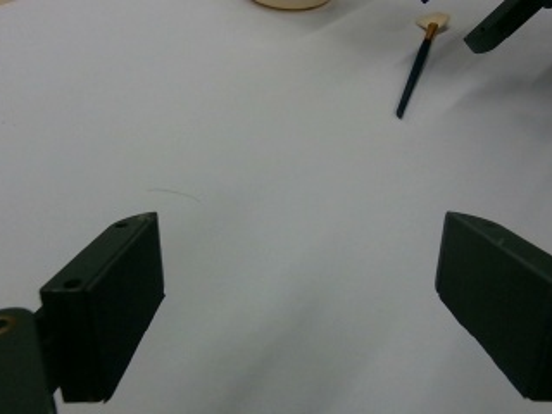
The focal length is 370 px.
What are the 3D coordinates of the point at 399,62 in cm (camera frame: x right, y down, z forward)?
(10.2, -11.9, 30.9)

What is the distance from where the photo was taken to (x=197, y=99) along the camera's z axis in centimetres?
26.3

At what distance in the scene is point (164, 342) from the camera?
0.511ft

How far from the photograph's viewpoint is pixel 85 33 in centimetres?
31.3

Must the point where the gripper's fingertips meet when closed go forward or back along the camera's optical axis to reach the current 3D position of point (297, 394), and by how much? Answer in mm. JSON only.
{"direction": "forward", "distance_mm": 34}

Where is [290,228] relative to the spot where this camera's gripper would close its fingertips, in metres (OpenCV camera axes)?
(-0.001, 0.005, 0.085)

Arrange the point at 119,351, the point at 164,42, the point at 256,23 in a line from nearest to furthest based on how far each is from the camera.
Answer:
the point at 119,351 < the point at 164,42 < the point at 256,23

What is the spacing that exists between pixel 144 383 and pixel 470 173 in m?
0.213

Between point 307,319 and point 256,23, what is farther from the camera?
point 256,23

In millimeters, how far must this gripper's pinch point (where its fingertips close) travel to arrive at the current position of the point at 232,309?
73

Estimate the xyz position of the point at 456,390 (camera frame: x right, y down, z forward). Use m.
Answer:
(0.073, 0.074, 0.152)

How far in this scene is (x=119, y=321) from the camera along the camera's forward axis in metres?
0.073

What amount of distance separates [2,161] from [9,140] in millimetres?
19

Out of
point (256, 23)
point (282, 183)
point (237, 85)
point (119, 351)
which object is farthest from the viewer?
point (256, 23)

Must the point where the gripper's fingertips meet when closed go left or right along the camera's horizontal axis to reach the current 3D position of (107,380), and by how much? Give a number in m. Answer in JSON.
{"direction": "left", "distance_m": 0.039}

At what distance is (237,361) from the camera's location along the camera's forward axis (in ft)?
0.502

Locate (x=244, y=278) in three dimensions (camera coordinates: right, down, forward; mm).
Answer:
(-15, 34, 178)

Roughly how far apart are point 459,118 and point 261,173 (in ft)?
0.503

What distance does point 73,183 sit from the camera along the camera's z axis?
8.17 inches

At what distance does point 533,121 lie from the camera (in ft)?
0.883

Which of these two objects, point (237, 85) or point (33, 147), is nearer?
point (33, 147)

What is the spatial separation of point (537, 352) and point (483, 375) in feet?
0.341

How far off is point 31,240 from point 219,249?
9.4cm

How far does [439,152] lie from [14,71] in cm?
30.9

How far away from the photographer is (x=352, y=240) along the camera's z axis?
0.640ft

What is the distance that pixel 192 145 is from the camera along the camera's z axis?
232 millimetres

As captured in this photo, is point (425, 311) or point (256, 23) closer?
point (425, 311)
